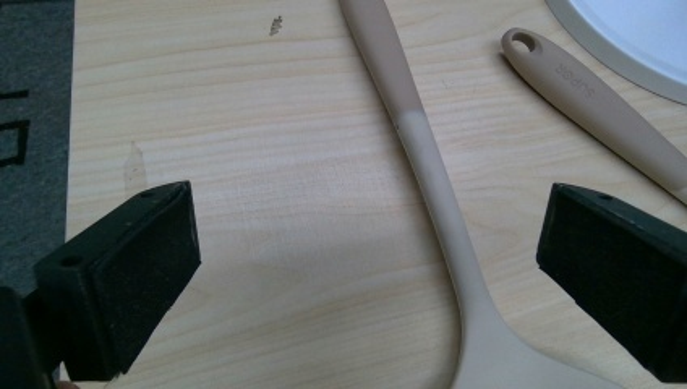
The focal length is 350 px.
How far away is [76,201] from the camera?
0.162 meters

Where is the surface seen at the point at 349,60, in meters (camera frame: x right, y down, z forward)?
(0.004, -0.075, 0.199)

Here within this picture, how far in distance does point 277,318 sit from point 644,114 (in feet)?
0.747

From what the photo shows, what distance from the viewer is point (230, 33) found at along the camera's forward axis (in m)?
0.201

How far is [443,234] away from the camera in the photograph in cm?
15.4

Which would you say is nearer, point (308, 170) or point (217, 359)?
point (217, 359)

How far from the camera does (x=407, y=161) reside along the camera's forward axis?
0.587ft

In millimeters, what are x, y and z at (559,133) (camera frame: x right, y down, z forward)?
(119, -33, 190)

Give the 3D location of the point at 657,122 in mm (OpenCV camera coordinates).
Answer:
(179, -40, 197)

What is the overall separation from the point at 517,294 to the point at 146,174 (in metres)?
0.182

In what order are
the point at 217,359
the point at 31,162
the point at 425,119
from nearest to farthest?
the point at 217,359
the point at 425,119
the point at 31,162

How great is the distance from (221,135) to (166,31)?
0.076m

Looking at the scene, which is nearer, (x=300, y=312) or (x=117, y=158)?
(x=300, y=312)

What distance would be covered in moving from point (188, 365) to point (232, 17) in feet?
0.605

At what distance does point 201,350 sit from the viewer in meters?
0.143

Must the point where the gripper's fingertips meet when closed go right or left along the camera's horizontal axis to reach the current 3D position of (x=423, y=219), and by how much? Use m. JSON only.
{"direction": "right", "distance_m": 0.029}

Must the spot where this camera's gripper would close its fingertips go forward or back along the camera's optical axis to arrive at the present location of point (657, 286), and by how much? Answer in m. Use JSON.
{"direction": "back", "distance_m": 0.047}

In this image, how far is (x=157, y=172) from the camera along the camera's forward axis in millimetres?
169

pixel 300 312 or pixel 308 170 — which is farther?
pixel 308 170

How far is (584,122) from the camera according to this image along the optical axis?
0.186 meters

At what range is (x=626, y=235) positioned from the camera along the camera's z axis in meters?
0.070

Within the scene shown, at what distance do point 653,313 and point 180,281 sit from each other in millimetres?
99

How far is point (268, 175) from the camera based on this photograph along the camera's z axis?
172 millimetres

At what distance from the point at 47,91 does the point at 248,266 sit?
1003mm

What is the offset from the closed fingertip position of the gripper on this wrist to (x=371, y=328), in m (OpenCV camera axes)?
(0.002, 0.051, 0.037)

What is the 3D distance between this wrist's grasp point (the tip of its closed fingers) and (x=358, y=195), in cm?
5.9

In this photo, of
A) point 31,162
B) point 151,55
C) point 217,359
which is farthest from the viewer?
point 31,162
